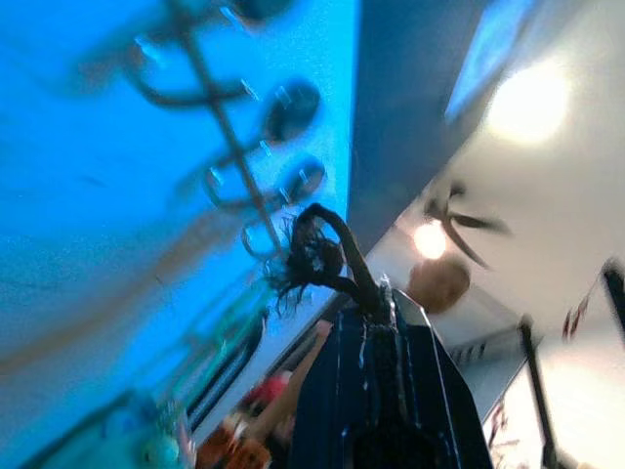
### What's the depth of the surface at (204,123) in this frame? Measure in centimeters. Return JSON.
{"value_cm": 7.3}

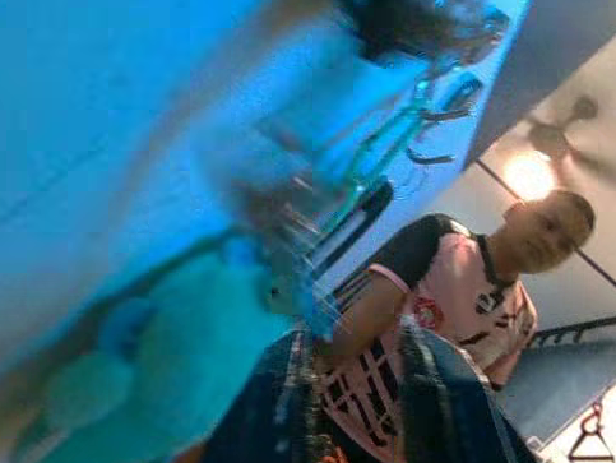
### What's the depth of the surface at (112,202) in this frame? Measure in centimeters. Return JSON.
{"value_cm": 9.4}

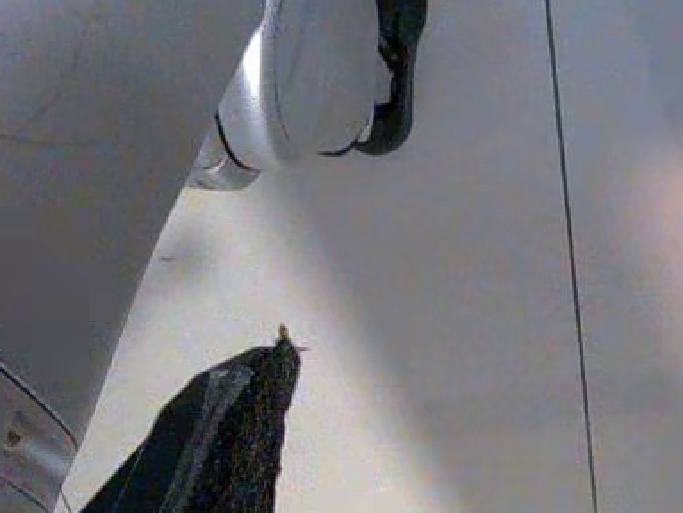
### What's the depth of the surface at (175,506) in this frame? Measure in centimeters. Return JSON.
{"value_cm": 7.5}

